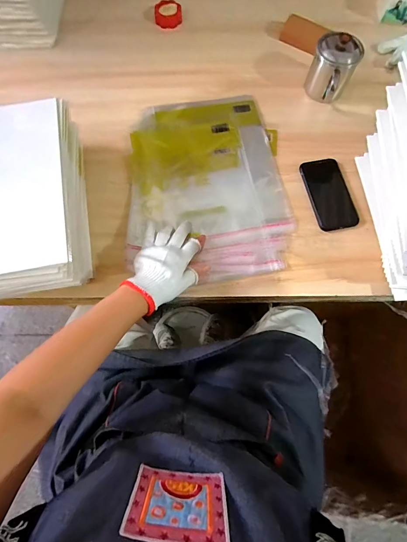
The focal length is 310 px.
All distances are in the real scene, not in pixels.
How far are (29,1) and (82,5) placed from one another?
154mm

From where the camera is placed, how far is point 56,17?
27.41 inches

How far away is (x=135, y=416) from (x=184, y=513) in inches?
8.82

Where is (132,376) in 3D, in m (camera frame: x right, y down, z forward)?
(-0.130, 0.194, 0.563)

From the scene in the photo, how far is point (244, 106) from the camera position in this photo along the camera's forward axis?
64.1 centimetres

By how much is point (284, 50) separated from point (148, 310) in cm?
66.3

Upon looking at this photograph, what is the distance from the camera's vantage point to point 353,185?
59.8 cm

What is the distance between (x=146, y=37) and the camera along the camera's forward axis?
2.318 ft

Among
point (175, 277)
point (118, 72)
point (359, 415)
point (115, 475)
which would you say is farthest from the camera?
point (359, 415)

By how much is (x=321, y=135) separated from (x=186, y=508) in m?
0.67

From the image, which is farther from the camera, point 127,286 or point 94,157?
point 94,157

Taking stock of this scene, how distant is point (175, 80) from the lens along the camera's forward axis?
679mm

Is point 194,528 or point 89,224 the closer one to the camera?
point 194,528

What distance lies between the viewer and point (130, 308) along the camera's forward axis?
421 mm

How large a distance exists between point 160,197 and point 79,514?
48.2 cm

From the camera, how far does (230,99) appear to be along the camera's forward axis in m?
0.66

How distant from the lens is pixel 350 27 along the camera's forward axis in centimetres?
69.5

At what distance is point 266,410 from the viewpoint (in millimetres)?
523

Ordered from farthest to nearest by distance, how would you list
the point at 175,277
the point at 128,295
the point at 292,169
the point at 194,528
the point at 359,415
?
the point at 359,415 → the point at 292,169 → the point at 175,277 → the point at 128,295 → the point at 194,528

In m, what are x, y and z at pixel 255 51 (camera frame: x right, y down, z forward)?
(0.118, -0.500, 0.697)

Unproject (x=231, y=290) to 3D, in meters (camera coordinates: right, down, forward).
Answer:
(0.050, 0.034, 0.542)

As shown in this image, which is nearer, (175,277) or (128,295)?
(128,295)

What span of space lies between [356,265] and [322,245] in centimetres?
7.4
